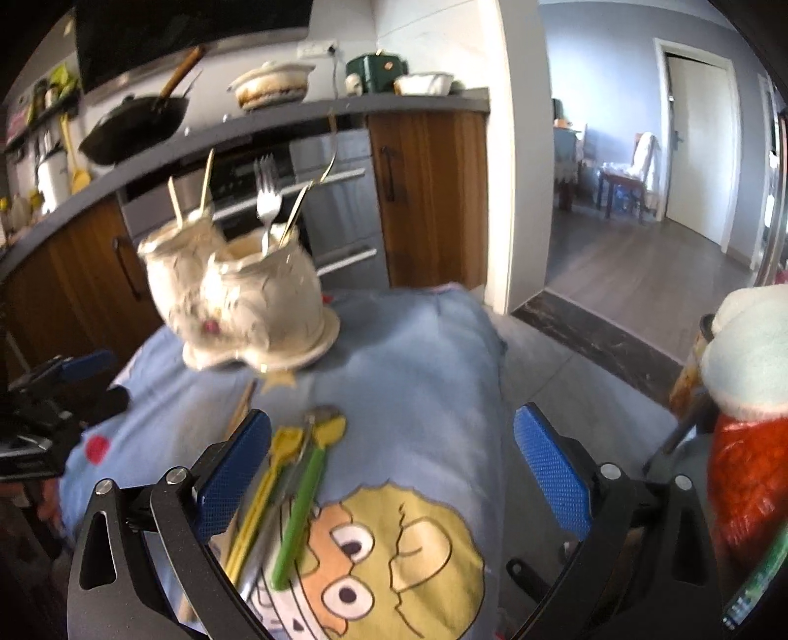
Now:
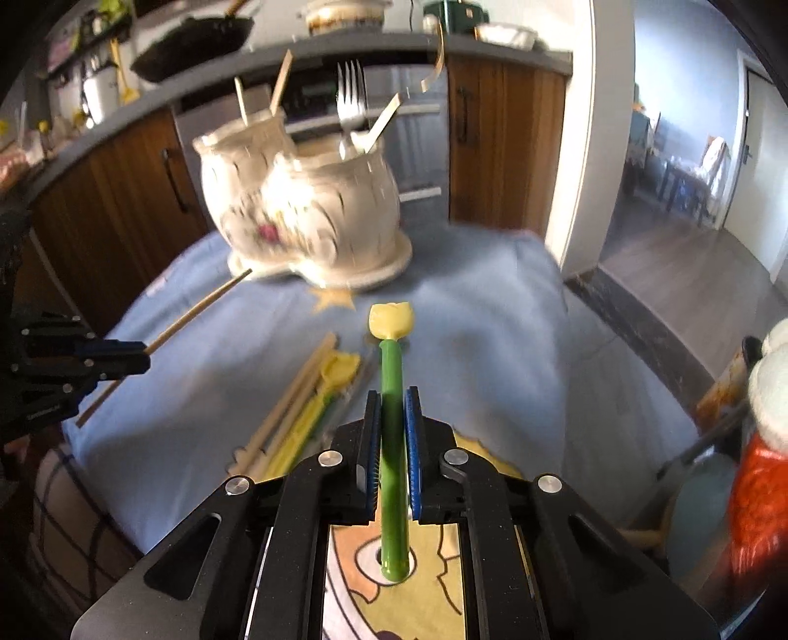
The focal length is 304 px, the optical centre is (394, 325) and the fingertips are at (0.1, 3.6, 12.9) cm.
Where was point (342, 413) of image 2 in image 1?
[295, 479]
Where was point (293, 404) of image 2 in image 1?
[253, 477]
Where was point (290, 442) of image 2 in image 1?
[252, 510]
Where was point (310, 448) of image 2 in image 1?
[269, 513]
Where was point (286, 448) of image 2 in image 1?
[250, 516]
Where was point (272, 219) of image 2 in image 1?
[212, 315]
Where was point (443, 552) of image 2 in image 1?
[395, 586]
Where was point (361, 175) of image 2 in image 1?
[281, 268]
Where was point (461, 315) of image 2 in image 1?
[388, 380]
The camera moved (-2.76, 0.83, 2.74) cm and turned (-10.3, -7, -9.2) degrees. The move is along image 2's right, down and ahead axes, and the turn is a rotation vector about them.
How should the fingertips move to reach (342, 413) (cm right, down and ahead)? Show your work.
Same point in image 1: (295, 479)
Lens distortion: too large to triangulate
Depth ≈ 17.6 cm
Right of the camera ≈ -3.1 cm
Down from the camera ≈ 5.3 cm
From the fingertips = (right, down, depth) - fingertips = (-3.1, 5.3, 17.6) - (0.1, 3.6, 12.9) = (-3.2, 1.7, 4.7) cm
Would closing now pinch that exact spot? no
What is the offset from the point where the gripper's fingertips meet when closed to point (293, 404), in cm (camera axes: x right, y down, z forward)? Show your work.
Same point in image 1: (253, 477)
Lens distortion: too large to triangulate
Depth ≈ 18.1 cm
Right of the camera ≈ -6.4 cm
Down from the camera ≈ 5.0 cm
From the fingertips = (right, down, depth) - fingertips = (-6.4, 5.0, 18.1) - (0.1, 3.6, 12.9) = (-6.5, 1.4, 5.2) cm
Would closing now pinch that exact spot? no
